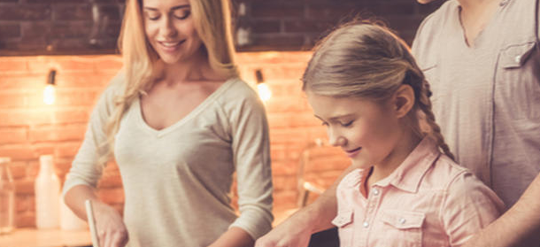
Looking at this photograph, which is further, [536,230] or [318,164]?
[318,164]

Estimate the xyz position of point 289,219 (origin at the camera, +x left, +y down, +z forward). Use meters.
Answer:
(-0.04, 0.18, 1.63)

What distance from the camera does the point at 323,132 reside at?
15.0ft

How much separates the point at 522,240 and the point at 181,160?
1.20 metres

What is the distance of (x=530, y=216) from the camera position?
1280mm

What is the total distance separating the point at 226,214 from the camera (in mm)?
2393

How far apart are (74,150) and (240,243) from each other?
2.13m

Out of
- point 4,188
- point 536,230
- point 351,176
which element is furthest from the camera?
point 4,188

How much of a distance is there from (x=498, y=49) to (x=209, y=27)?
1041 millimetres

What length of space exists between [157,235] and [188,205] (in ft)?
0.44

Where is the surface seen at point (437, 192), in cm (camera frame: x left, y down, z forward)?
(-28, 12, 143)

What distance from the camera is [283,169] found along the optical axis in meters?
4.51

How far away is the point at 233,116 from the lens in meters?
2.35

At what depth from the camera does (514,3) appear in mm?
1506

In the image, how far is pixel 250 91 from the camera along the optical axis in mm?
2420

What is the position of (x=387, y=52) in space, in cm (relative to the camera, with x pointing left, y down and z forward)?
(-20, -12, 147)

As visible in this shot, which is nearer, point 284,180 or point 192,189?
point 192,189

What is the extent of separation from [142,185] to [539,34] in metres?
1.27

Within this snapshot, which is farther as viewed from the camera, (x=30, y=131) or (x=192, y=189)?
(x=30, y=131)

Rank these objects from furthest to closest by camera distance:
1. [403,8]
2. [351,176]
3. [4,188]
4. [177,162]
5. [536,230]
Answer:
[403,8], [4,188], [177,162], [351,176], [536,230]

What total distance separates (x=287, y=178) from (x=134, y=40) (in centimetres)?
216

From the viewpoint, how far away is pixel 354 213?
5.22 ft

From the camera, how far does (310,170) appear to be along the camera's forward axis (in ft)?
14.7
